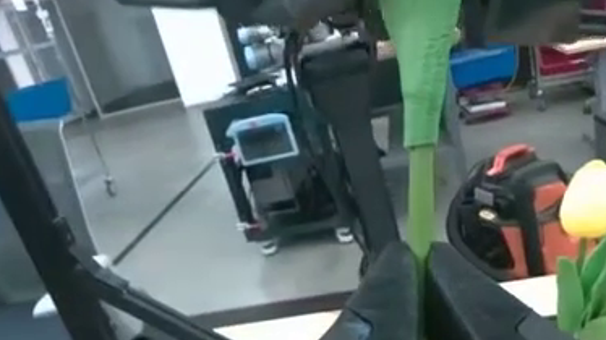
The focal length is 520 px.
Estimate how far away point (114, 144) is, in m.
4.91
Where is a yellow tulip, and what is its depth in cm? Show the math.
Location: (588, 211)
Edge pixels: (586, 236), (594, 160)
Apparent span = √((594 - 586)² + (236 - 160)²) = 76 px
True span ≈ 4.7 cm
Distance from the camera = focal length × true span / apparent span = 520 × 4.7 / 76 = 32.2 cm
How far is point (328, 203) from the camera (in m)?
2.99
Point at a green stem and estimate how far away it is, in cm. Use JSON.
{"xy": [423, 154], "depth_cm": 10.0}
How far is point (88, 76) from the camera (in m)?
4.70
